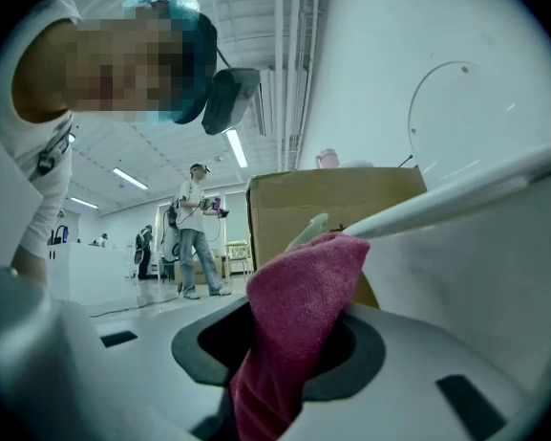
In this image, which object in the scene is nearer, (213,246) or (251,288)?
(251,288)

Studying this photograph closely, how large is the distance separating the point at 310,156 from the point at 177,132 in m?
2.726

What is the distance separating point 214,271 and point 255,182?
5.045 ft

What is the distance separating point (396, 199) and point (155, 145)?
13.487 feet

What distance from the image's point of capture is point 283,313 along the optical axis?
0.065m

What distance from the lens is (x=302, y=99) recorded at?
189.7 centimetres

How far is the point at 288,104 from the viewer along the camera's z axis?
189.2cm

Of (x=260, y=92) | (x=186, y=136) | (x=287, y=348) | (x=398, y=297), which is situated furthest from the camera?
(x=186, y=136)

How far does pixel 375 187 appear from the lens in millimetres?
427

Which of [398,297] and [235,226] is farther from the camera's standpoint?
[235,226]

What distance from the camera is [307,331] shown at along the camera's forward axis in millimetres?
60

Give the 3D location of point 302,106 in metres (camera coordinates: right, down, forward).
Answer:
(0.434, -1.877, 2.019)

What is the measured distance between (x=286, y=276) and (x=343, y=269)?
0.098 ft

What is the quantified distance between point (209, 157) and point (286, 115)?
220.2cm

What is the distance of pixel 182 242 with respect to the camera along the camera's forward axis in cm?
149.3

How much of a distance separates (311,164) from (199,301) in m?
2.582

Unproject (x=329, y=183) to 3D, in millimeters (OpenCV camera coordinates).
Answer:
(172, -119, 434)

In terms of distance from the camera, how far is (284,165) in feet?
11.745

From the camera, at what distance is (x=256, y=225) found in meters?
0.416

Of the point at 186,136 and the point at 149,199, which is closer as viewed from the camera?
the point at 186,136

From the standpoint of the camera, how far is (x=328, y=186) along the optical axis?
0.432 metres

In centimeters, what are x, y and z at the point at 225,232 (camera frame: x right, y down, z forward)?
(-148.0, 36.5, 416.0)

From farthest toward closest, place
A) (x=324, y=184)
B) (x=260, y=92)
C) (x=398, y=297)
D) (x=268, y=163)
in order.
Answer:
(x=268, y=163) > (x=260, y=92) > (x=324, y=184) > (x=398, y=297)
